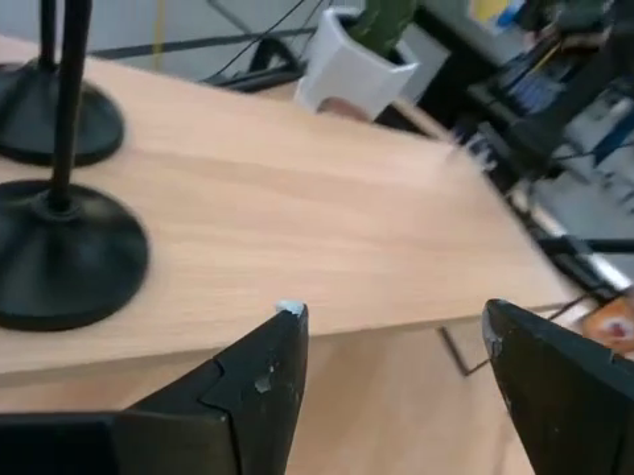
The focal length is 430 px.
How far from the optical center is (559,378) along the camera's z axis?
7.0 centimetres

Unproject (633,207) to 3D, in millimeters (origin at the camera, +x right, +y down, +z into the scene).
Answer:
(2939, -277, 3712)

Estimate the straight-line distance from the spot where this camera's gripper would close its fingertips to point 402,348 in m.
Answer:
0.34

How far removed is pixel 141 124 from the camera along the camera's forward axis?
0.25 meters

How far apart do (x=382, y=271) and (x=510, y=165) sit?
20.47 inches

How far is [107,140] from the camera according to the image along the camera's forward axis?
0.22m

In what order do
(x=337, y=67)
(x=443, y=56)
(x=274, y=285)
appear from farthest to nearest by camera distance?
(x=443, y=56), (x=337, y=67), (x=274, y=285)

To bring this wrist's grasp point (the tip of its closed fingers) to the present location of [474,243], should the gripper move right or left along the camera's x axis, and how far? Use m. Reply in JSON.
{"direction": "right", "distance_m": 0.107}

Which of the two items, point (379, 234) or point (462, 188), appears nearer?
point (379, 234)

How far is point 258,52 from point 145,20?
1979 millimetres

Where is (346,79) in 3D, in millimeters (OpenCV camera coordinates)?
(40, -209, 567)

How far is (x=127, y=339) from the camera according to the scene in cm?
16.7

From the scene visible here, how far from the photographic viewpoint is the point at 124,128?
0.24m

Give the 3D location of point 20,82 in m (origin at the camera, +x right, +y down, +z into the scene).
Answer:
(-0.130, -0.068, 0.199)

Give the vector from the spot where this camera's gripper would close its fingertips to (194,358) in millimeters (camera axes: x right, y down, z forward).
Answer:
(-69, 30, 71)

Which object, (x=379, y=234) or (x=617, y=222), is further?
(x=617, y=222)

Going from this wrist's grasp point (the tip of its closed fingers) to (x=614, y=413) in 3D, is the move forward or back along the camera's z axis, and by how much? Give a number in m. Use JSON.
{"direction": "back", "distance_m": 0.052}

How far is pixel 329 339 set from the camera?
0.707 ft

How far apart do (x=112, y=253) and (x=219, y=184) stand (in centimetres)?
8.5

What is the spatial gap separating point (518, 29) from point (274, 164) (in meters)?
1.12

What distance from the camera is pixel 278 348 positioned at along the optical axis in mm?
80

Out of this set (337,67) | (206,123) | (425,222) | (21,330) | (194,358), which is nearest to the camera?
(21,330)

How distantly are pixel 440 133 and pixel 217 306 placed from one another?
0.72 metres

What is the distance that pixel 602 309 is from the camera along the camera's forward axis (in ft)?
1.93

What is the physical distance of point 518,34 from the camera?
112.3 centimetres

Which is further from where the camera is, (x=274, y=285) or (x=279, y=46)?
(x=279, y=46)

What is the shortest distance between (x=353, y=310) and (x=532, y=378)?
5.99 inches
